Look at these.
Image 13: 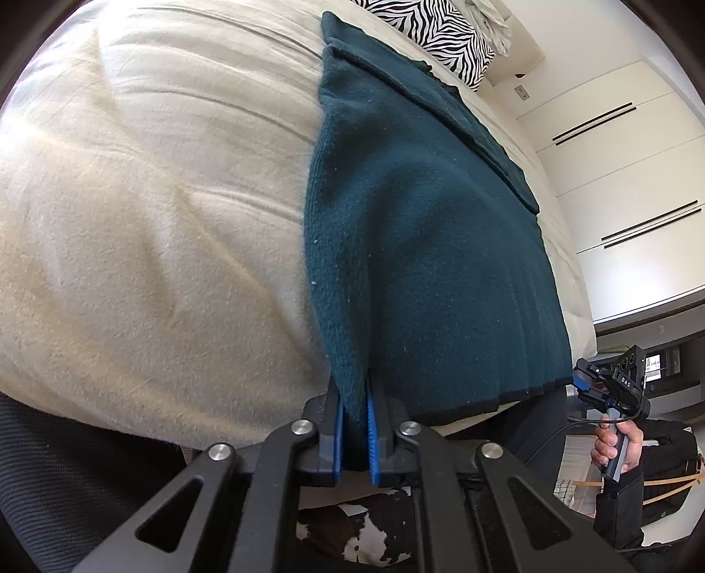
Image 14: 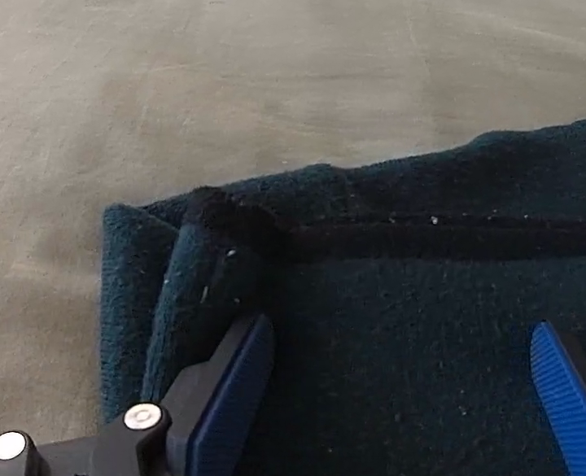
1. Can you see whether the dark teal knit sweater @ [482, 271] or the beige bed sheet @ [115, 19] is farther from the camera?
The beige bed sheet is deeper.
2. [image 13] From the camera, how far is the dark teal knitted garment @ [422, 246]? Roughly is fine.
Its depth is about 0.17 m.
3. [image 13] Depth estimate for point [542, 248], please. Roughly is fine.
Depth: 0.42 m.
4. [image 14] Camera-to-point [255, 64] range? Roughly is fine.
Point [255, 64] sits about 0.19 m away.
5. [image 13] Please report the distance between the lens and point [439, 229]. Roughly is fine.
About 0.19 m.
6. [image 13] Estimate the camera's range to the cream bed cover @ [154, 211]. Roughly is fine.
About 0.08 m.
